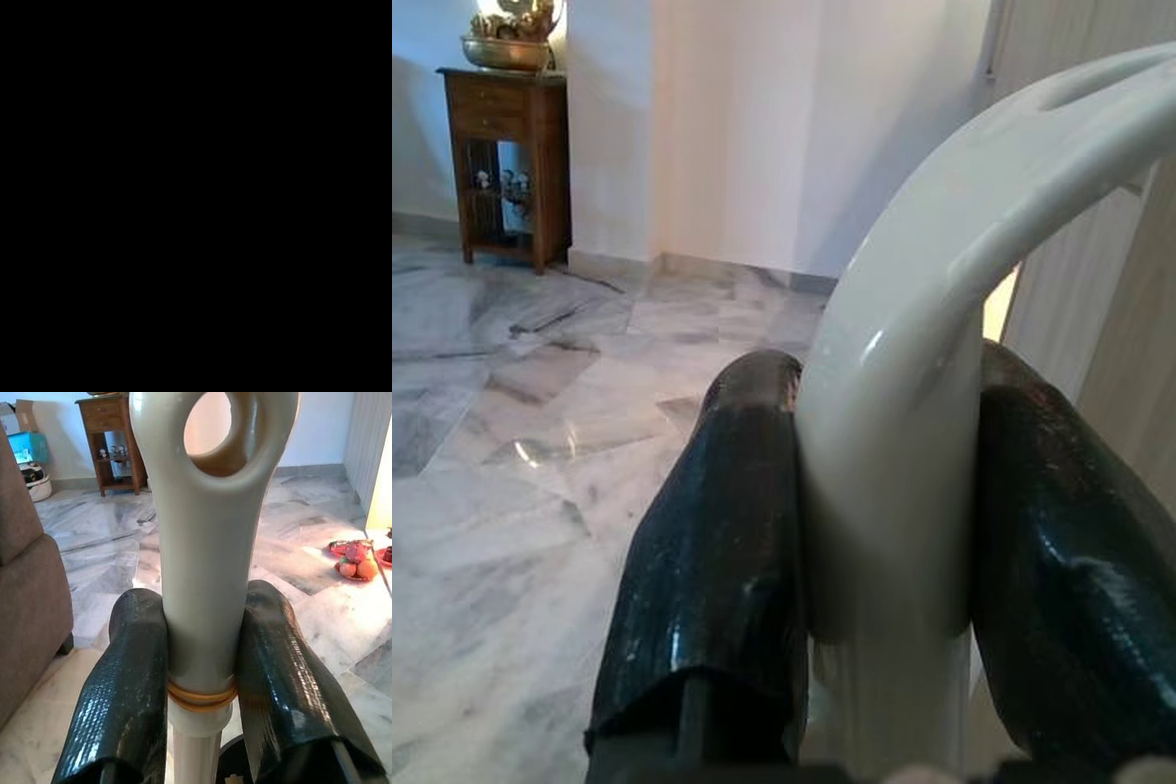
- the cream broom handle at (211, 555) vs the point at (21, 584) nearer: cream broom handle at (211, 555)
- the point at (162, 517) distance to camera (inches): 2.7
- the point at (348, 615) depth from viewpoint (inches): 50.4
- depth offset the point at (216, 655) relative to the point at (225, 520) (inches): 0.8
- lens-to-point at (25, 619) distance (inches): 35.5
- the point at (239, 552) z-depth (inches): 2.8
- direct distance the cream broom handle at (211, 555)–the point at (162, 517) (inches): 0.5
